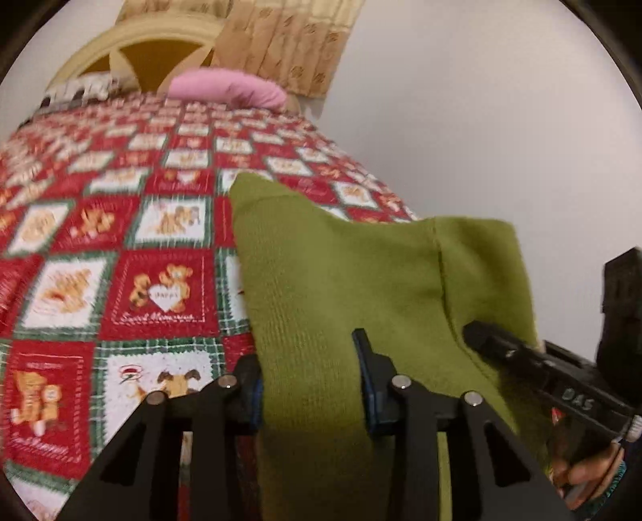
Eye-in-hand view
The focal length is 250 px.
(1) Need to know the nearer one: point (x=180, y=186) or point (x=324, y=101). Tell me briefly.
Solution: It's point (x=180, y=186).
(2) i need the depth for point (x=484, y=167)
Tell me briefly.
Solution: 0.954 m or so.
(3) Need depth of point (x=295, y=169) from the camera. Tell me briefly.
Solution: 0.433 m from the camera.
